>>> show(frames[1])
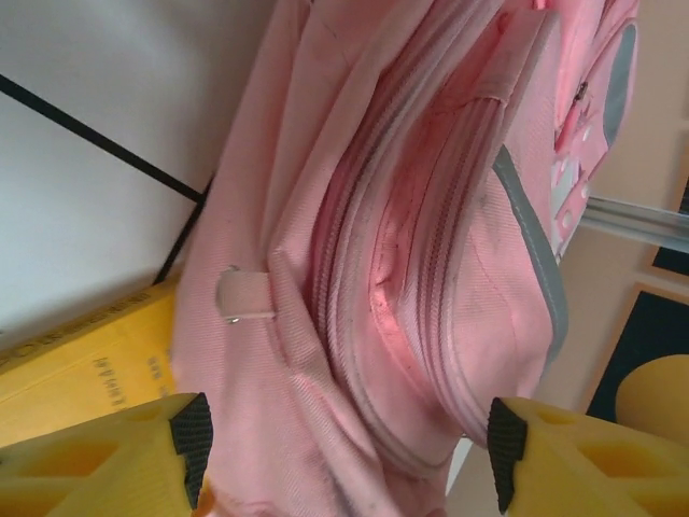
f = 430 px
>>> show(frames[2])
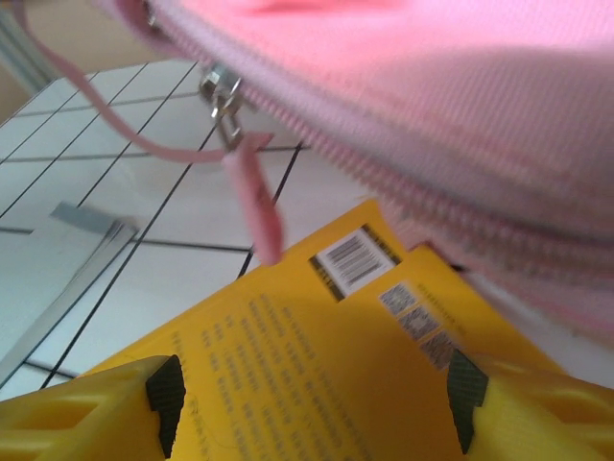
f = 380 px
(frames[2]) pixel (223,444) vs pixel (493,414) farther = Pixel (223,444)
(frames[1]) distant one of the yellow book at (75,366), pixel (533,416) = The yellow book at (75,366)
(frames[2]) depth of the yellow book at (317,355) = 17.2 cm
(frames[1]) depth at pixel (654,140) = 50.9 cm
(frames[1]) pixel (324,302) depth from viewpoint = 12.0 cm
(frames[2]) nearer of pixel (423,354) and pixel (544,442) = Pixel (544,442)
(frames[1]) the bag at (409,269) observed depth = 12.6 cm
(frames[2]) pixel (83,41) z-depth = 55.6 cm
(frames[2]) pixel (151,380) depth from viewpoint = 7.7 cm
